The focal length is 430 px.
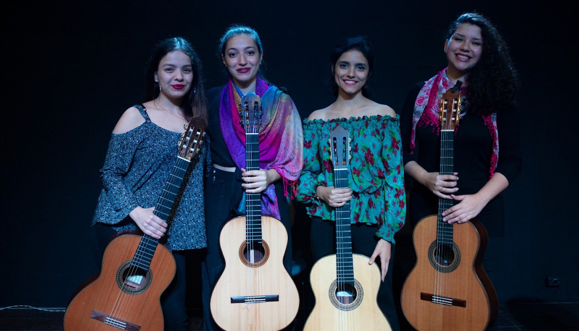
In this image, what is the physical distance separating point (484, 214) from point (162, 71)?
1805 millimetres

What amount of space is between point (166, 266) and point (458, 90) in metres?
1.73

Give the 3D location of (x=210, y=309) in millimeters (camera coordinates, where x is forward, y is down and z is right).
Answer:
(2072, 701, -383)

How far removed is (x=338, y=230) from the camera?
217 centimetres

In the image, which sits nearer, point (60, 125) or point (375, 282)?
point (375, 282)

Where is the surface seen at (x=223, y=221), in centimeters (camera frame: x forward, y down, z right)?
(226, 30, -35)

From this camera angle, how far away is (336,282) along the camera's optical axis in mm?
2143

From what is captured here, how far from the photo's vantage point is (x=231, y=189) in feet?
7.41

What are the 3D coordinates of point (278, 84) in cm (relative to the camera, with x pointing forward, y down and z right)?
(337, -64, -9)

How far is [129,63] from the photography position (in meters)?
3.35

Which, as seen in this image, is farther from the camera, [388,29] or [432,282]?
[388,29]

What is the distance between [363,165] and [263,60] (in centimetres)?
148

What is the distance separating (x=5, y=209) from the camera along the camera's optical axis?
11.2 ft

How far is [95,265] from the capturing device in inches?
137

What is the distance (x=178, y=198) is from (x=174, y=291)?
0.47 m

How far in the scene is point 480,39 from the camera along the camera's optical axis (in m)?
2.20

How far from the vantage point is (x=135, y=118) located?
2145mm

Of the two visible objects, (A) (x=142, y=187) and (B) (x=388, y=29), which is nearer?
(A) (x=142, y=187)

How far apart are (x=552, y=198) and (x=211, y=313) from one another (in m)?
2.94

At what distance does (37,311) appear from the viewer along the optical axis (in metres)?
3.42

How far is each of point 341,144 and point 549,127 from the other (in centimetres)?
227
